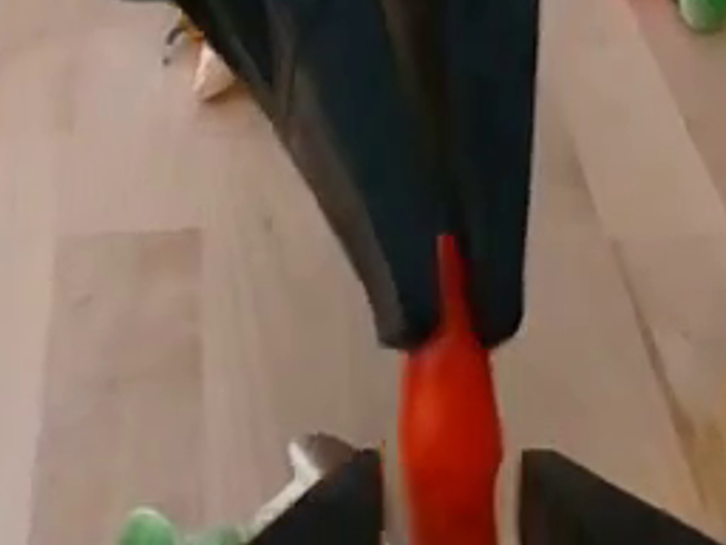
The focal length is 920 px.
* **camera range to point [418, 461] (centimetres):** 10.4
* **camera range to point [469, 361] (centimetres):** 10.5
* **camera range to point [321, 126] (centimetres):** 10.7
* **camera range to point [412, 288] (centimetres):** 10.5
